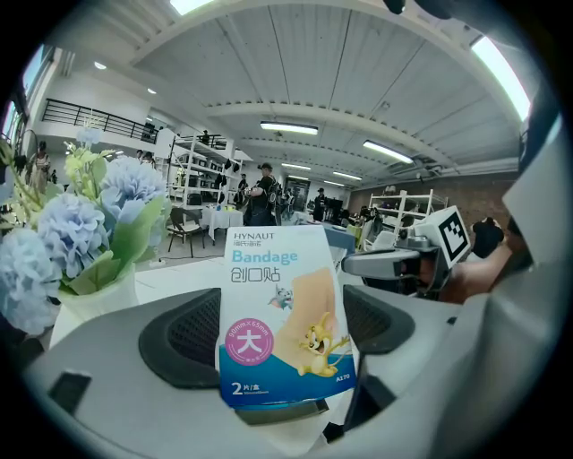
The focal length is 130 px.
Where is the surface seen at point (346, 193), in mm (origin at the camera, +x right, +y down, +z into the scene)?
(2492, -1308, 5059)

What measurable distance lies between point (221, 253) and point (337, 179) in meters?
4.74

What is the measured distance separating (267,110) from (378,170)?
4.30 meters

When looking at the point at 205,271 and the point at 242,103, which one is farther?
the point at 242,103

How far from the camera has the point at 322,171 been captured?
481.9cm

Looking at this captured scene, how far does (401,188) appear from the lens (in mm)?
3704

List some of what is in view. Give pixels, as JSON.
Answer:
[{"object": "small flat bandage package", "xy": [279, 315]}]

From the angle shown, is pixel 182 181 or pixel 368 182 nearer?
pixel 182 181

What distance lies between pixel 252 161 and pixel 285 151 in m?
1.34

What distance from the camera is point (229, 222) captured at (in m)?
2.48

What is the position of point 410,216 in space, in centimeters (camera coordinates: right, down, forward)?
(352.7, -25.9, 297.6)

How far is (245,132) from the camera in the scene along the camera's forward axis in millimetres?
3503

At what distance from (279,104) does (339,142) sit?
195.7cm

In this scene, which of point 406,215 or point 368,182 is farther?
point 368,182

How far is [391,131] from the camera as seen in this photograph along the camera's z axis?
6.185 ft

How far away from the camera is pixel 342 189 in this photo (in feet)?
16.52

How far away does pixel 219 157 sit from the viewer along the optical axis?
2919 millimetres

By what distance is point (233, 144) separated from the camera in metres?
3.76
